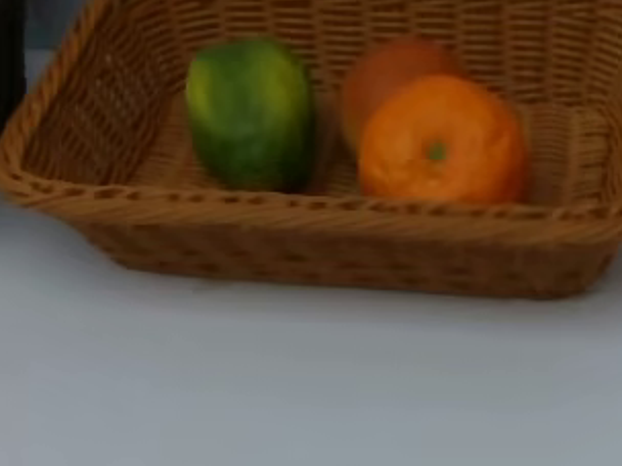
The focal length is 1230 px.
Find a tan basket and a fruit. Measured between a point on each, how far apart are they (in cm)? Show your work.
Tan basket: pixel (588, 52), depth: about 62.4 cm
Fruit: pixel (250, 103), depth: about 55.6 cm
Difference across the image: about 16.6 cm
Depth difference = 62.4 - 55.6 = 6.8 cm
Distance = sqrt(difference across the image^2 + depth difference^2) = sqrt(16.6^2 + 6.8^2) = 17.9 cm
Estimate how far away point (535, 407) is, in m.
0.510
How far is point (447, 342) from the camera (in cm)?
54.1
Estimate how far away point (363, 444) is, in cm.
50.1
